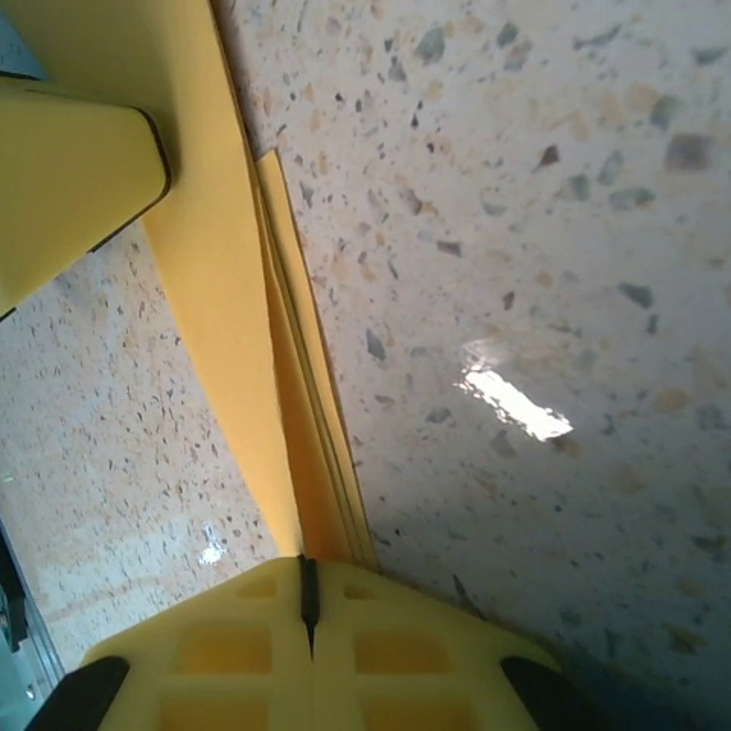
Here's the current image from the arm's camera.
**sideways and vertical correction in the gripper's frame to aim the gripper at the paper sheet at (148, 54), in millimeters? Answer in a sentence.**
The alignment correction needed for the paper sheet at (148, 54) in the tool frame is 29mm left and 76mm up.

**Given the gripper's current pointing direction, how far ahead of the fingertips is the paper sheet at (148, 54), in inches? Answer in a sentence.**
Depth-wise, along the approach, the paper sheet at (148, 54) lies in front of the fingers by 2in.

